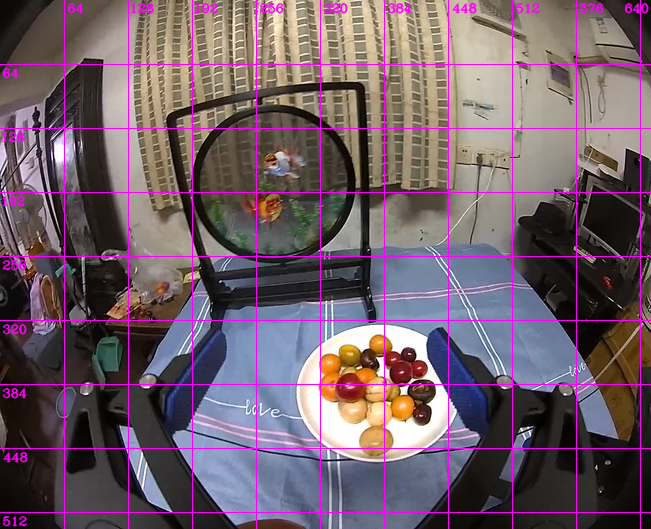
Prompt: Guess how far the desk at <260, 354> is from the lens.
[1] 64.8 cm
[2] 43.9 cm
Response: [2] 43.9 cm

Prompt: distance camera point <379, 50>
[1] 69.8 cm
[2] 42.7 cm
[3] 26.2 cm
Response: [1] 69.8 cm

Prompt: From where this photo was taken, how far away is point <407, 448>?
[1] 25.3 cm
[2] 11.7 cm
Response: [1] 25.3 cm

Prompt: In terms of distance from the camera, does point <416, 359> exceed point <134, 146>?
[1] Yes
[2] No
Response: [2] No

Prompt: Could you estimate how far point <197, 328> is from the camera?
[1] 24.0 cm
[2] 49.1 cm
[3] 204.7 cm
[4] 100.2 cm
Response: [2] 49.1 cm

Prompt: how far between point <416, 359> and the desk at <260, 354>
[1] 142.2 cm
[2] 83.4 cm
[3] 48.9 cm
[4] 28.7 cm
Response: [4] 28.7 cm

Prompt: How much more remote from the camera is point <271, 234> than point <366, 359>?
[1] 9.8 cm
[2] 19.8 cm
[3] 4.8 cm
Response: [1] 9.8 cm

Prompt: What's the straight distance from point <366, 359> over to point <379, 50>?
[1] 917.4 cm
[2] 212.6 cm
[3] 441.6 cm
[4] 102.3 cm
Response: [4] 102.3 cm

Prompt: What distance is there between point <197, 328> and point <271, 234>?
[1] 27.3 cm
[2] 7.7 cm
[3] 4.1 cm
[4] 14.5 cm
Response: [1] 27.3 cm

